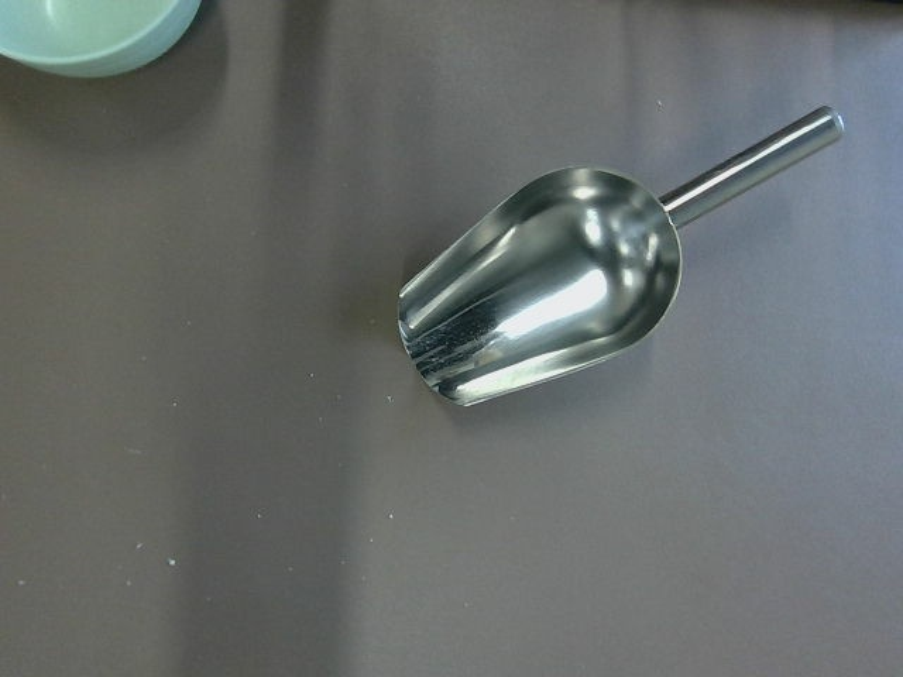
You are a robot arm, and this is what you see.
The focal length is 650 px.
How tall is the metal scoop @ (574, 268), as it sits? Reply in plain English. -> It's 0.058 meters tall.
